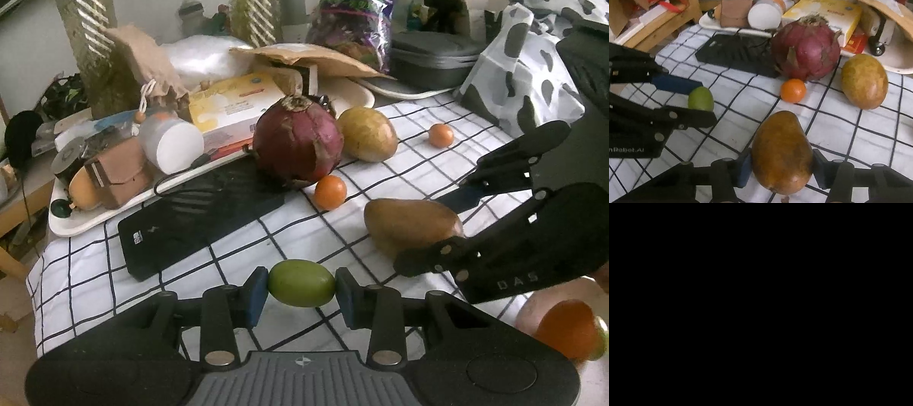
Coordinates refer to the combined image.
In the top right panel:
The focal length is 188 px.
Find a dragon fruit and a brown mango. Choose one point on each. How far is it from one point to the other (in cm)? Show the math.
Dragon fruit: pixel (806, 50), depth ≈ 18.0 cm
Brown mango: pixel (782, 153), depth ≈ 12.0 cm
Offset in the image plane ≈ 8.9 cm
Depth offset = 18.0 − 12.0 = 6.0 cm
Straight-line distance = √(offset in the image plane² + depth offset²) = √(8.9² + 6.0²) = 10.7 cm
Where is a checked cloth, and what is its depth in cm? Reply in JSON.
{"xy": [872, 133], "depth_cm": 18.1}
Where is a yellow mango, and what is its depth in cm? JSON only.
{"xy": [863, 81], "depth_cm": 17.4}
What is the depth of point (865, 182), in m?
0.08
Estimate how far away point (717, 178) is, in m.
0.07
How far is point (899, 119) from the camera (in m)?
0.19
